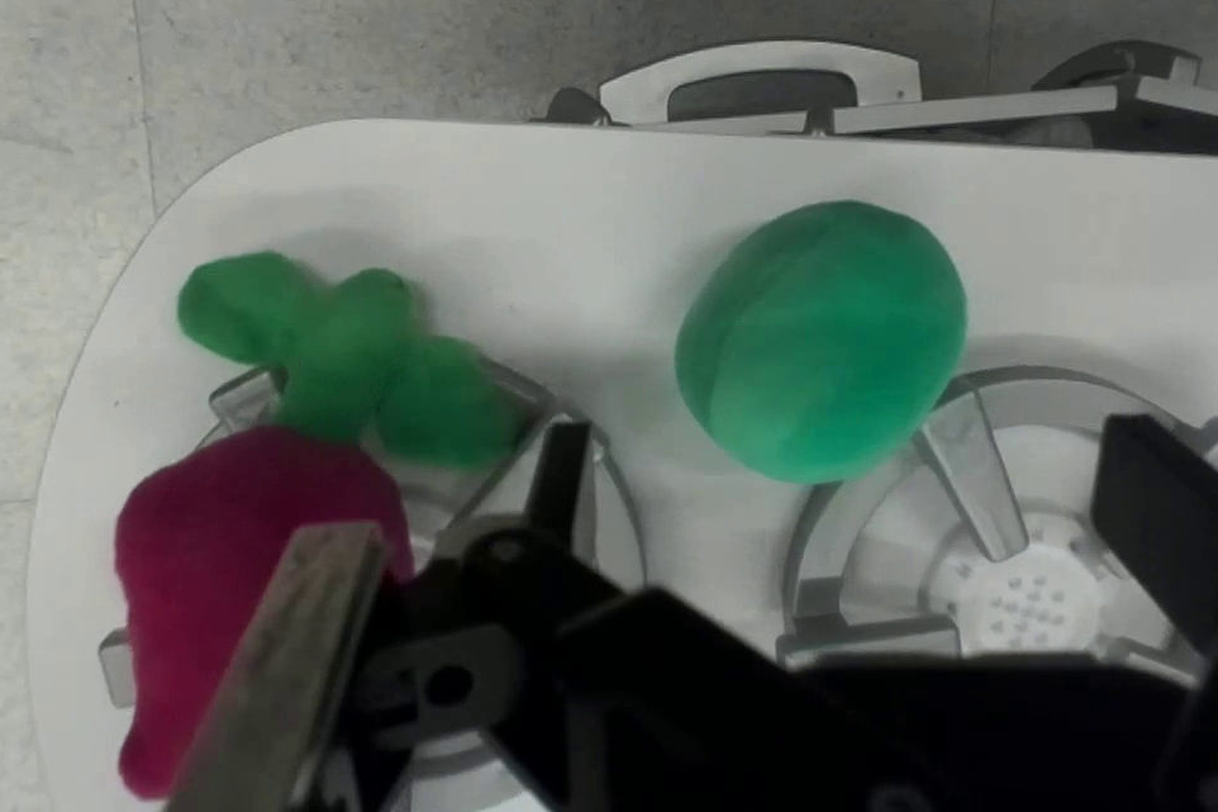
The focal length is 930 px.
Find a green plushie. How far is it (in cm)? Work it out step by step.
Pixel: (821, 335)
Opposite edges: (736, 456), (913, 219)
Size in pixels = sqrt((913 - 736)^2 + (456 - 219)^2) = 296 px
Physical size: about 7.0 cm
Distance from the camera = focal length * physical size / size in pixels = 930 * 7.0 / 296 = 22.0 cm
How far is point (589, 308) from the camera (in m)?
0.25
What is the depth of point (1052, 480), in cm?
26.8
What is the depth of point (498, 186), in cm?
24.7
